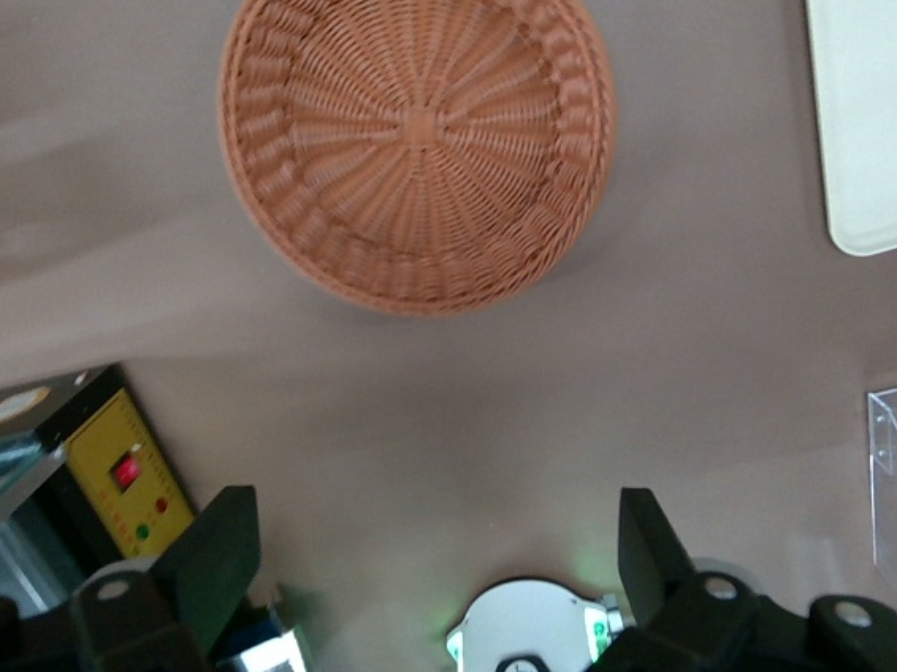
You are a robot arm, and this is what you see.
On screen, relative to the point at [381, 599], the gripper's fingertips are higher.
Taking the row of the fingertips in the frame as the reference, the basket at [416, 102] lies above it.
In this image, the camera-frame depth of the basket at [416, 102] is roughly 48 centimetres.
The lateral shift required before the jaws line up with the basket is 4 centimetres to the left.
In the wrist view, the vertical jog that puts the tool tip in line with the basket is 15 centimetres up.
